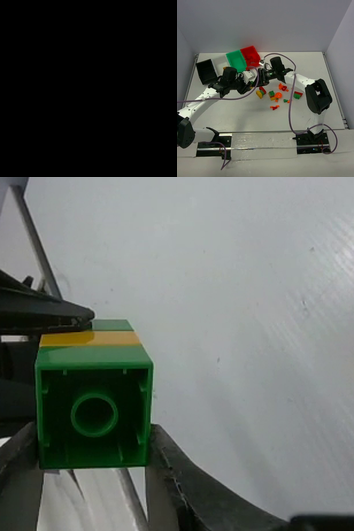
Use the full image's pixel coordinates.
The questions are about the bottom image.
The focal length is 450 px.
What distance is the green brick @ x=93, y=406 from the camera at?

136 mm

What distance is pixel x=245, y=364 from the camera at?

311 mm

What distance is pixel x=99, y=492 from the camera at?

465 mm

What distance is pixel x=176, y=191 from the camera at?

362 mm

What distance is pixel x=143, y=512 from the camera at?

415 mm

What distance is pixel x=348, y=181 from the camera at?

252 mm

